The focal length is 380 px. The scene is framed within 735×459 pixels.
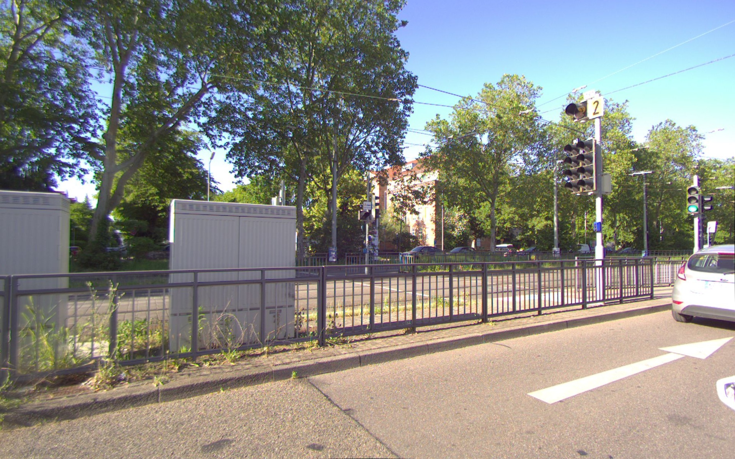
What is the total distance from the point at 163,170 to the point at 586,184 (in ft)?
128

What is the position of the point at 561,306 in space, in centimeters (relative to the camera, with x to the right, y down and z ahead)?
(366, 137, 721)

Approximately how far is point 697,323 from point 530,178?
1532 inches

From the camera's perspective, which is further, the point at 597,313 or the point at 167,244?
the point at 597,313

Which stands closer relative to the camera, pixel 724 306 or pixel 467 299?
pixel 724 306

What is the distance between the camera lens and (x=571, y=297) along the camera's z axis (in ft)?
28.1

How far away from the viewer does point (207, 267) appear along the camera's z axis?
426 centimetres

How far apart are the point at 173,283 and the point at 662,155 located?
214ft

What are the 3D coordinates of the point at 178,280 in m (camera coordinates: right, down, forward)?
(-2.08, 0.50, 4.08)

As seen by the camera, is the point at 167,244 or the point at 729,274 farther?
the point at 729,274

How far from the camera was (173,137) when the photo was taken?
123 ft

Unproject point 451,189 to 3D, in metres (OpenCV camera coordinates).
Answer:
(7.81, -4.00, 36.28)

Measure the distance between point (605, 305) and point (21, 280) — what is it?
881 cm

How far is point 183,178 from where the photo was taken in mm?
37917

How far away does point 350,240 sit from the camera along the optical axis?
25.3 metres

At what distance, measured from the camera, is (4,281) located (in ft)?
10.3

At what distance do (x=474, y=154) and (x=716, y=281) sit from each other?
28691mm

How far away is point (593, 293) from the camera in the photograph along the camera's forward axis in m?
8.08

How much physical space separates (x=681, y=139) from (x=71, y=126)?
64.7m

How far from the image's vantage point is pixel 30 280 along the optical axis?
3.48 meters

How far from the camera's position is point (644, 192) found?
48.7m

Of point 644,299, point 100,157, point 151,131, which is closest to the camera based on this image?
point 644,299

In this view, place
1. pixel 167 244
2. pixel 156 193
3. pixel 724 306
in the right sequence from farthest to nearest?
pixel 156 193 > pixel 724 306 > pixel 167 244
